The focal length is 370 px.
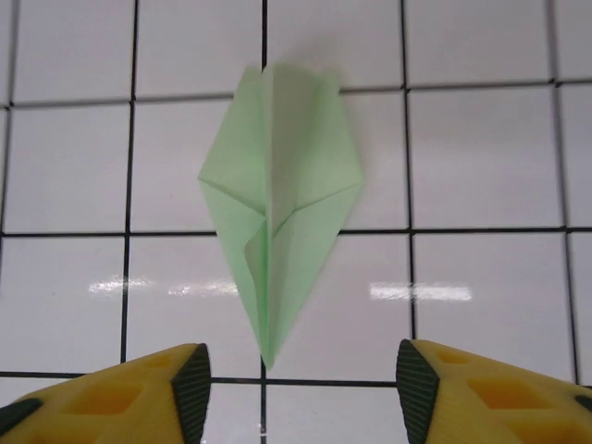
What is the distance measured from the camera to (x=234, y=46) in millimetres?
268

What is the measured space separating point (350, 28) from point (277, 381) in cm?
25.3

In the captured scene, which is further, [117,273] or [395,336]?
[117,273]

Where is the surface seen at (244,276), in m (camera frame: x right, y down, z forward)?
(-0.035, 0.035, 0.253)

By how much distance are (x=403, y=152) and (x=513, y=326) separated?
0.135 m

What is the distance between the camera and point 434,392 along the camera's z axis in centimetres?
7.1

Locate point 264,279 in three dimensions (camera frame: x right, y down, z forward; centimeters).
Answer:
(-2.1, 3.7, 24.9)

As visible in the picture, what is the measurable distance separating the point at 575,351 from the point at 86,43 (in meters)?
0.407

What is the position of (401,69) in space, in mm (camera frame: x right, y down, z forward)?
(75, -110, 256)

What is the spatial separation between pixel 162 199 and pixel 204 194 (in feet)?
0.104

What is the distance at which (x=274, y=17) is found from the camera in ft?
0.877

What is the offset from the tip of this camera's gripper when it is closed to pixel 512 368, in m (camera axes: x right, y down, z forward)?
(0.041, -0.006, -0.022)

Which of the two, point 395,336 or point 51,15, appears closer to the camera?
point 395,336

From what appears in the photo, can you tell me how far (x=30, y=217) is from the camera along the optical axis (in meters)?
0.270

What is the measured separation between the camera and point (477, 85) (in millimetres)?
250

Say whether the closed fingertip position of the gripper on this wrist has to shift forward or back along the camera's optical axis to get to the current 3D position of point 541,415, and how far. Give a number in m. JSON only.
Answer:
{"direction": "back", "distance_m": 0.036}

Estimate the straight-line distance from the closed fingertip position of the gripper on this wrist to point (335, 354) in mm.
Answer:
160

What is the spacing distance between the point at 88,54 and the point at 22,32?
59mm

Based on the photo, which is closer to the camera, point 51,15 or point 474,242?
point 474,242

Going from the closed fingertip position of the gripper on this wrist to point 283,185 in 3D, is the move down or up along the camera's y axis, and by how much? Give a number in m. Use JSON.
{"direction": "up", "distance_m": 0.062}

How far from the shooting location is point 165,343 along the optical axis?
0.253m

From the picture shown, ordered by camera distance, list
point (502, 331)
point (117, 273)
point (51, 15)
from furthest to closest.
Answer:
point (51, 15)
point (117, 273)
point (502, 331)

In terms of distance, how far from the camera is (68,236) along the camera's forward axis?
266 millimetres

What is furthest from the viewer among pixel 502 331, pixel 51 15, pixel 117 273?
pixel 51 15

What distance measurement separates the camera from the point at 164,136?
26.7cm

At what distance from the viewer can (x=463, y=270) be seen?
240mm

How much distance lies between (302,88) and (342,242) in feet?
0.354
